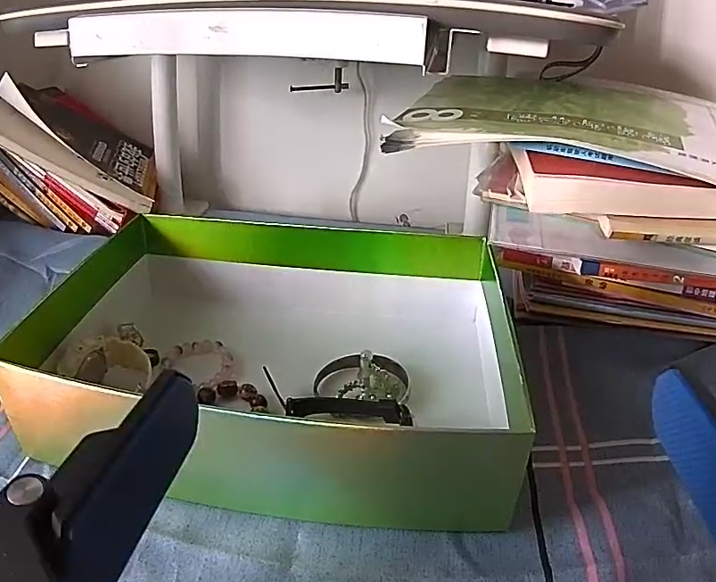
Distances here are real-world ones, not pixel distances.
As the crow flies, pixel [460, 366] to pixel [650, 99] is 271 mm.
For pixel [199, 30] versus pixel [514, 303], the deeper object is pixel [514, 303].
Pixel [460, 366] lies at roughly 373 mm from the camera.
